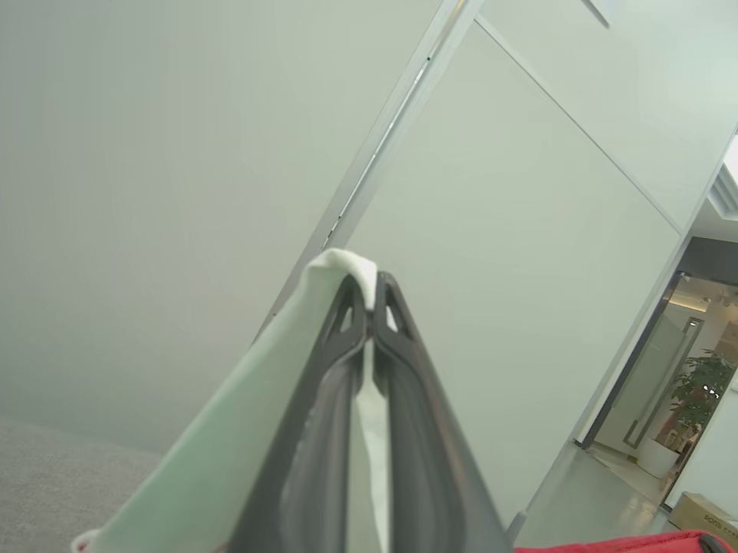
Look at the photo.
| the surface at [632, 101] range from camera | 30.1 inches |
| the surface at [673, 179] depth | 33.7 inches |
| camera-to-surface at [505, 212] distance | 29.5 inches |
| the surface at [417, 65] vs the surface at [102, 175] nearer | the surface at [102, 175] |
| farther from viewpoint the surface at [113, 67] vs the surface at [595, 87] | the surface at [595, 87] |
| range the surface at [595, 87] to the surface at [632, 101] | 4.1 inches |
